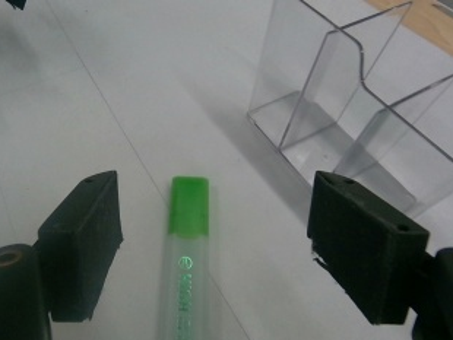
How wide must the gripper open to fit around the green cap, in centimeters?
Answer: 2.2 cm
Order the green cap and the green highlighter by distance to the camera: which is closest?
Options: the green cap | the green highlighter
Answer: the green highlighter
